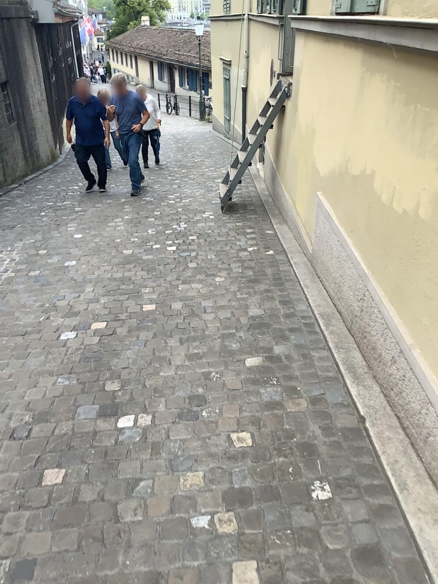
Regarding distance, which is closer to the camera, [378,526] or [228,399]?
[378,526]

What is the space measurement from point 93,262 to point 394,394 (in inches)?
118

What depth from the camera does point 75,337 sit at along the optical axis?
9.90 ft

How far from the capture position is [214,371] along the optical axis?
259 cm

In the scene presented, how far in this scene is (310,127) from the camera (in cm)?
392

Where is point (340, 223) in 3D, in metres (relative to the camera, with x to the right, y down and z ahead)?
(0.75, -0.38, 2.98)

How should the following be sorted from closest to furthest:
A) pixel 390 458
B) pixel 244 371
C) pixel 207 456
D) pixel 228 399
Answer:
1. pixel 390 458
2. pixel 207 456
3. pixel 228 399
4. pixel 244 371

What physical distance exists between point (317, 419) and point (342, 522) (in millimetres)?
556

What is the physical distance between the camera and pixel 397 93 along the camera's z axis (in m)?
2.05

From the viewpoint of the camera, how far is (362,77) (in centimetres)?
251

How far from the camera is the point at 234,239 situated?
475 centimetres

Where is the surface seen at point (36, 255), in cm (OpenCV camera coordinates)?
(-169, -28, 454)

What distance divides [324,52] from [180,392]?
99.5 inches

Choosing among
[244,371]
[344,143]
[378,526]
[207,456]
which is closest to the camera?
[378,526]

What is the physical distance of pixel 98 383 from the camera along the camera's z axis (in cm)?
254

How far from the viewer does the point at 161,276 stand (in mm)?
3902

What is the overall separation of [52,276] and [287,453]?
2725 millimetres

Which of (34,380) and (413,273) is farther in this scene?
(34,380)

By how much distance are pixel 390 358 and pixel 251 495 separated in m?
0.80

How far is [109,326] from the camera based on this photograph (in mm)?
3139

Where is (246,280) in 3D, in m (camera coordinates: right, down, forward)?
(0.22, -0.04, 3.74)

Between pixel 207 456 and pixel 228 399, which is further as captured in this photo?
pixel 228 399

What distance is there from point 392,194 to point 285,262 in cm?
200
